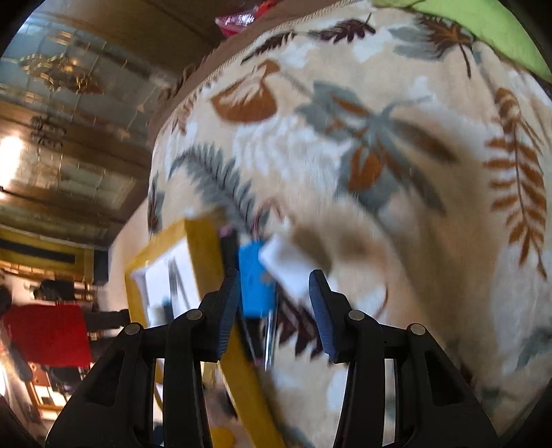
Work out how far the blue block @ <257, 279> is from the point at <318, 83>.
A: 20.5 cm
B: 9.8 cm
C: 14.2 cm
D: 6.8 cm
A

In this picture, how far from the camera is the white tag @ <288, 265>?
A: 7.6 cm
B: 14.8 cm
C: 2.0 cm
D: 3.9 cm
B

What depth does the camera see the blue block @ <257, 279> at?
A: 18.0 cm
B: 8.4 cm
A

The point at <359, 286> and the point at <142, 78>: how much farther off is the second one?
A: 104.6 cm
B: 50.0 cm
B

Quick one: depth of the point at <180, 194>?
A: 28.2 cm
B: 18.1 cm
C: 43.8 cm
A

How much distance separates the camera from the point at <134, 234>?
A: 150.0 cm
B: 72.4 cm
A

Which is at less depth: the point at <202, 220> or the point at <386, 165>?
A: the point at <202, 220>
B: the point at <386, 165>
B

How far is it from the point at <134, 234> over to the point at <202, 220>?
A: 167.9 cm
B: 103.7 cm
A

